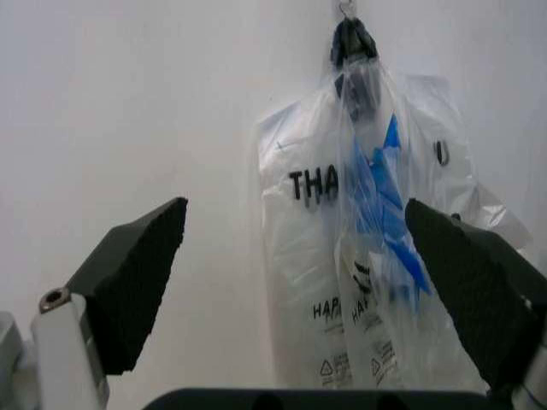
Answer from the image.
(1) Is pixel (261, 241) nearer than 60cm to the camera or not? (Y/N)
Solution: Y
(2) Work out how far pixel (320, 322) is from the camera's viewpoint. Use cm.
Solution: 39.8
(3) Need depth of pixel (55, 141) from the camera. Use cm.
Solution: 34.3
